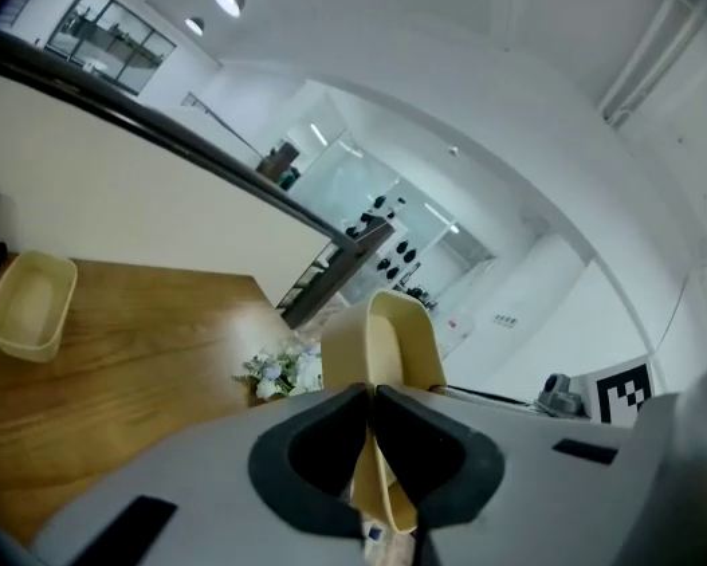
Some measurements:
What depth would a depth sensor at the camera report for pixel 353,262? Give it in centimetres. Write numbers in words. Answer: One hundred forty-five centimetres
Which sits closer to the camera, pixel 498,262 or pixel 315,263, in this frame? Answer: Pixel 315,263
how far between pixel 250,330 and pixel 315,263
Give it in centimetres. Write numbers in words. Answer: Seventy centimetres
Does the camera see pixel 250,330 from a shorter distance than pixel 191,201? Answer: No
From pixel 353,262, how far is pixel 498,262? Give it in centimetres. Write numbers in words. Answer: Two hundred forty-one centimetres
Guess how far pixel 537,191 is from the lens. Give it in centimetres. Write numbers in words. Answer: Ninety-seven centimetres
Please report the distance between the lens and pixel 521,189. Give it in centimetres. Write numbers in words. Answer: One hundred nine centimetres
